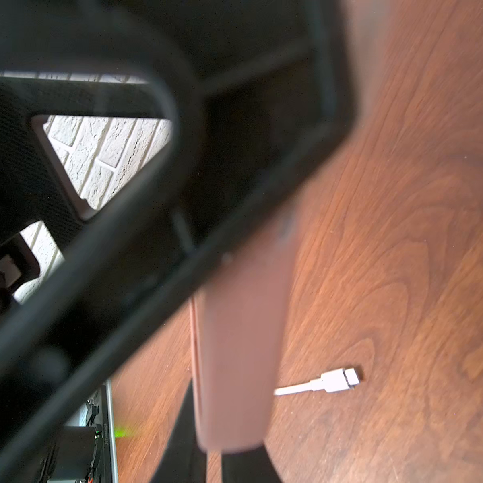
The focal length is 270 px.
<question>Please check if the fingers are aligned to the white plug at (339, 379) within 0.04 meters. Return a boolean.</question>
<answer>False</answer>
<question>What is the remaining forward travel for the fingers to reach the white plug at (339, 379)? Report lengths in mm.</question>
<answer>53 millimeters.</answer>
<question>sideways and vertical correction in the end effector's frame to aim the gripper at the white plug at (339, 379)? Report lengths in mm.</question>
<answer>Right 76 millimeters, down 63 millimeters.</answer>
